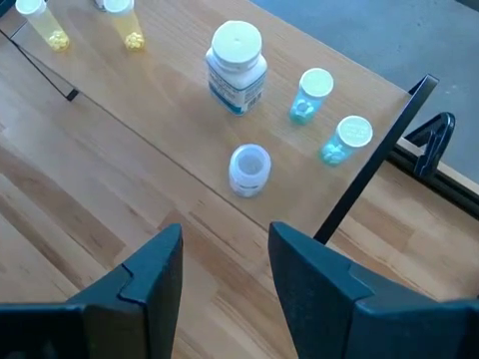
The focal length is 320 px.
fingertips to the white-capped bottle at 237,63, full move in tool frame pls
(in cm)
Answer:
1.8 cm right, 5.3 cm up and 17.2 cm forward, relative to the hand.
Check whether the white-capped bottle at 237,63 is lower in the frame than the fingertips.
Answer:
No.
